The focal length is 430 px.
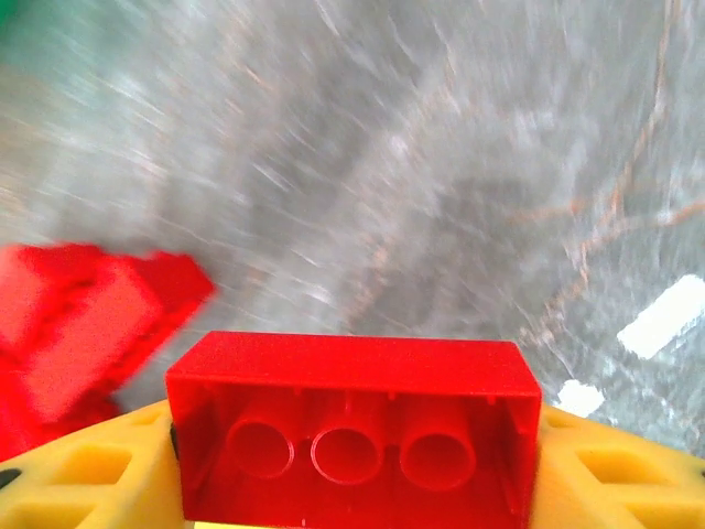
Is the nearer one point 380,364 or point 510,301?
point 380,364

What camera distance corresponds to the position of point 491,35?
122mm

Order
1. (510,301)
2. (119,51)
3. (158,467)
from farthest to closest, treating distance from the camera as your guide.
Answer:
(119,51), (510,301), (158,467)

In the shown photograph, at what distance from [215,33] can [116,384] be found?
13.0 cm

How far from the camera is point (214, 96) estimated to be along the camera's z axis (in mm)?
148

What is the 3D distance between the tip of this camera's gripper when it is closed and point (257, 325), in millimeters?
71

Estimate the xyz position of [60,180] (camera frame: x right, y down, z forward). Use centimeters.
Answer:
(-11.8, -3.2, 17.0)

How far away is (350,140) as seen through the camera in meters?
0.137

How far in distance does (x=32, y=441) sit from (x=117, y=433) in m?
0.105

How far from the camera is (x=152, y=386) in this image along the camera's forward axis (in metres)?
0.168

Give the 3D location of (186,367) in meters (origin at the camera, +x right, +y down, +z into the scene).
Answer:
(-0.030, 0.018, 0.074)

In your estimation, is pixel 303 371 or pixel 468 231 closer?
pixel 303 371

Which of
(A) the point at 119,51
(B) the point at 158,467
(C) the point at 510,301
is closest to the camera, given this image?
(B) the point at 158,467

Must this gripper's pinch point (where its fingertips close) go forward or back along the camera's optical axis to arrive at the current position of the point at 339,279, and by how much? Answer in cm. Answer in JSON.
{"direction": "forward", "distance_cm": 4.9}

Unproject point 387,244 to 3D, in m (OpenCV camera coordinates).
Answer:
(0.010, -0.005, 0.137)

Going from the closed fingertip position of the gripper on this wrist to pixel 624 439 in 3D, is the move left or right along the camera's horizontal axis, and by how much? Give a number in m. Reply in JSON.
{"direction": "right", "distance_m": 0.045}

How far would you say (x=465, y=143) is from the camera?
0.127 metres

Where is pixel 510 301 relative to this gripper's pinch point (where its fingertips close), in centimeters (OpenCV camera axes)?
(4.6, -2.3, 3.5)

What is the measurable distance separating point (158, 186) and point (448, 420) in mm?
136

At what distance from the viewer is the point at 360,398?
0.239 ft

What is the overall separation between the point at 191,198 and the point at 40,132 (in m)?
0.074

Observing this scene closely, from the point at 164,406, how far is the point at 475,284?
0.090m

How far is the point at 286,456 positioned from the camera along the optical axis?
0.074 metres

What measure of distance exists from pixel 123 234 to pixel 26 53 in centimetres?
8.2

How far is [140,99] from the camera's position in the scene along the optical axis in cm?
15.6

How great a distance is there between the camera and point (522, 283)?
0.417 feet

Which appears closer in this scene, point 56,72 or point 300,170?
point 300,170
